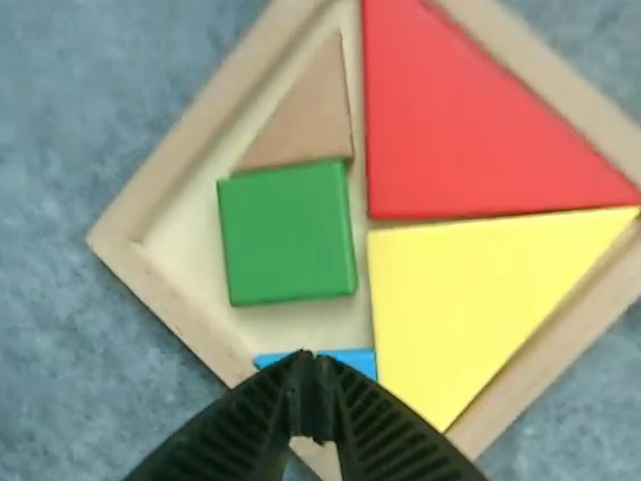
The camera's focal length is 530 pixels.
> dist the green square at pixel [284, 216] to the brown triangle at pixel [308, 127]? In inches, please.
1.0 in
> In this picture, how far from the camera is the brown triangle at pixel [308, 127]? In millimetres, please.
143 mm
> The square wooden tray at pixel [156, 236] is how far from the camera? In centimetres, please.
15.3 cm
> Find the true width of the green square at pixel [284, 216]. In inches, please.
1.4 in
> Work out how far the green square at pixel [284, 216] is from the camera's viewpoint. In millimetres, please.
140 mm
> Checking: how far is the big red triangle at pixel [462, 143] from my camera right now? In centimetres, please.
13.3 cm
